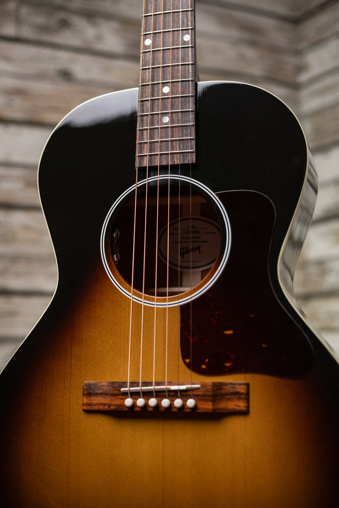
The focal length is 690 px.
The direct distance between the guitar soundhole at (166,239) and the fret wire at (167,153) works out to 108 mm.
Seen from the camera, the guitar soundhole at (166,239) lies at a depth of 680 mm.
Along the camera's viewing axis, the paper label inside soundhole at (190,243) is 681 mm out.
